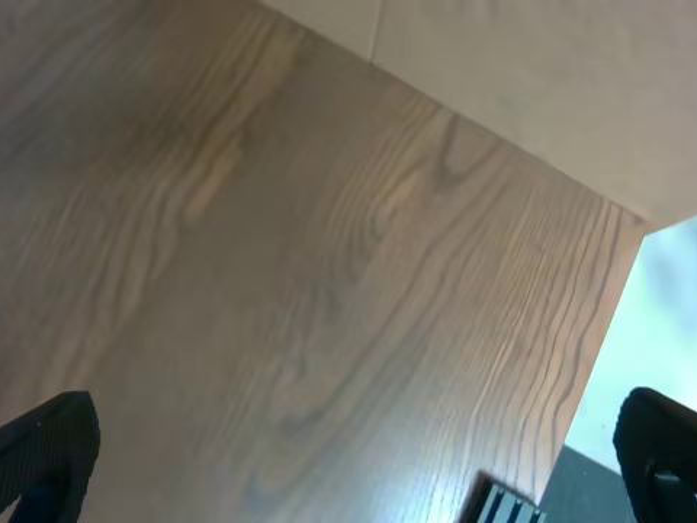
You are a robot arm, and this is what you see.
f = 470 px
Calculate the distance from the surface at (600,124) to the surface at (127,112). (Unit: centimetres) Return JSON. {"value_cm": 49.6}
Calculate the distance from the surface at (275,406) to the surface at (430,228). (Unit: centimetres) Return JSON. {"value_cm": 24.8}
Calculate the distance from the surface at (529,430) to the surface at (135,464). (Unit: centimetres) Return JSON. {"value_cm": 39.0}
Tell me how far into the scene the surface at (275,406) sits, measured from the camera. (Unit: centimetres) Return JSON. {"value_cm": 46.6}
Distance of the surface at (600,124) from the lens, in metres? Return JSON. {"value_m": 0.458}
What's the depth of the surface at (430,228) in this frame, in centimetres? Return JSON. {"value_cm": 52.2}
